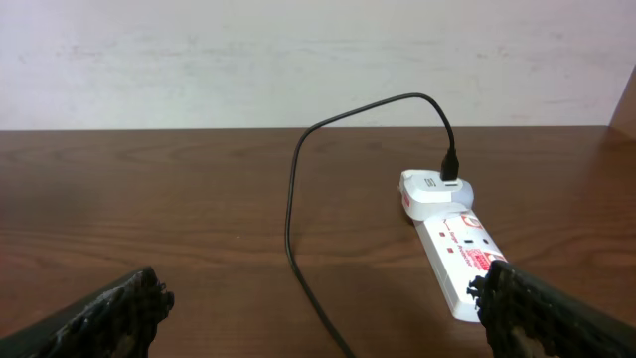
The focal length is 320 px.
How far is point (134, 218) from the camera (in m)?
0.386
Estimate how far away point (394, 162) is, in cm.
48.0
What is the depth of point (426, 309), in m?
0.269
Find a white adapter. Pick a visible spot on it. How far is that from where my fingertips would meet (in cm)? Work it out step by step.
Where the fingertips would meet: pixel (314, 295), depth ≈ 9.5 cm
White adapter: pixel (462, 250), depth ≈ 29.7 cm
Forward = object depth − fingertip depth = 29.7 − 9.5 = 20.2 cm
Right of the fingertips ≈ 13.7 cm
Down from the fingertips ≈ 3.3 cm
Straight-line distance = √(forward² + right² + down²) = √(20.2² + 13.7² + 3.3²) = 24.6 cm
